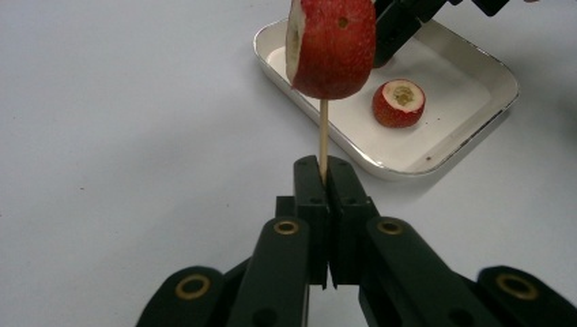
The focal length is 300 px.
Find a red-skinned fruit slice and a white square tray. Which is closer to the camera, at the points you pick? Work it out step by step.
Red-skinned fruit slice: at (399, 97), depth ≈ 18.3 cm
White square tray: at (467, 82), depth ≈ 22.6 cm
Comparison: 18.3 < 22.6
Answer: red-skinned fruit slice
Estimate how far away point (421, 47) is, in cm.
24.6
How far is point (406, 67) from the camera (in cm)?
22.8
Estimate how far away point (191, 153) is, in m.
0.169
